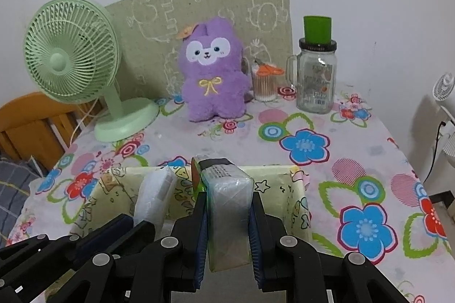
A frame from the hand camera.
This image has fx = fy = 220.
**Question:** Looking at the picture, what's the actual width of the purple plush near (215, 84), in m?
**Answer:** approx. 0.119 m

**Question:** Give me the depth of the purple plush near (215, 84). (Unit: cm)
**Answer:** approx. 40.8 cm

